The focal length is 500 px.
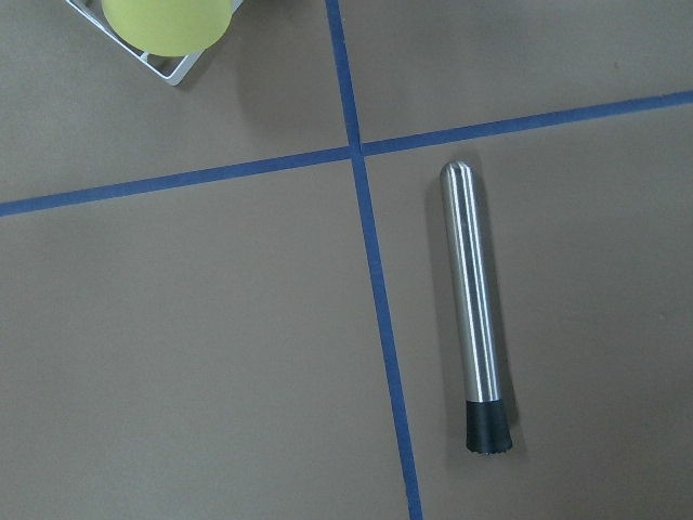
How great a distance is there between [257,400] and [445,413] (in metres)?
0.14

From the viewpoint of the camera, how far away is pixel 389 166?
383 mm

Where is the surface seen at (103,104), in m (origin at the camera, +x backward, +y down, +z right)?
(-0.386, -0.122, -0.187)

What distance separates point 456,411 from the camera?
37.9cm

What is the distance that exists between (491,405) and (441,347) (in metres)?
0.05

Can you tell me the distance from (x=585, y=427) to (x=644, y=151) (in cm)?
21.3

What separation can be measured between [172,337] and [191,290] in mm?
38

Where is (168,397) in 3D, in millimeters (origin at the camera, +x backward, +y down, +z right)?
(-383, 102, -136)

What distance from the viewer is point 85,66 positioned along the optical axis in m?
0.39

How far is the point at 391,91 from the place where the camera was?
0.38 metres

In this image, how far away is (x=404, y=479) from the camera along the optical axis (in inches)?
14.94

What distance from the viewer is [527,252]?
380mm

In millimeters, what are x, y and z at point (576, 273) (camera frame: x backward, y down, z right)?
(-380, 8, 173)

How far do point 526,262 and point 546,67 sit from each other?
149 mm

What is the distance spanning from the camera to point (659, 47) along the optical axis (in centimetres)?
38.1

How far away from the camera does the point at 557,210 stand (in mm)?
381

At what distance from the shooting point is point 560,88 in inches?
15.04

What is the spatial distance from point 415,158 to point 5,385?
1.173 ft
